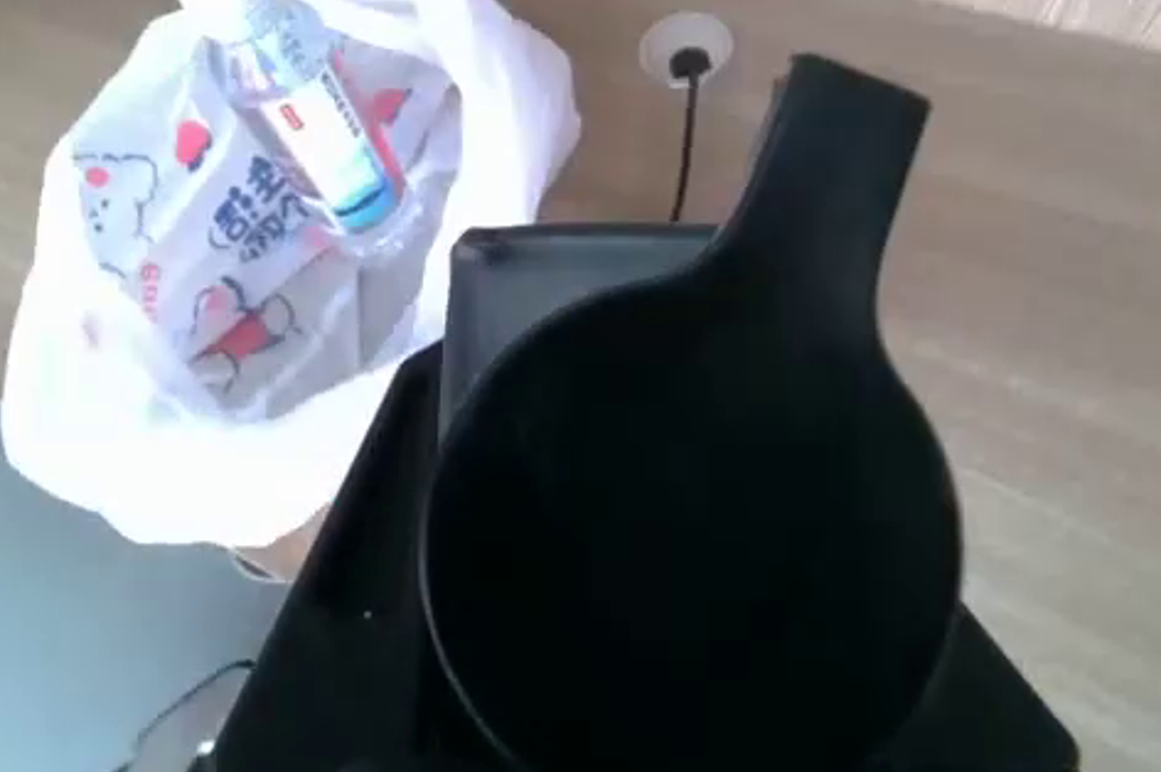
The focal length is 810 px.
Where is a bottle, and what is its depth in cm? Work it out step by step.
Pixel: (269, 35)
Edges: (255, 132), (342, 77)
Apparent span = sqrt((342 - 255)**2 + (132 - 77)**2) = 103 px
Actual span ~ 4.9 cm
Distance from the camera = focal length * actual span / apparent span = 810 * 4.9 / 103 = 38.5 cm
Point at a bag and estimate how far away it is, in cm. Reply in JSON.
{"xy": [207, 342], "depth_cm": 49.5}
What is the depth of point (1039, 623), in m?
0.36
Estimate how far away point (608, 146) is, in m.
0.51
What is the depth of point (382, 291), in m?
0.50
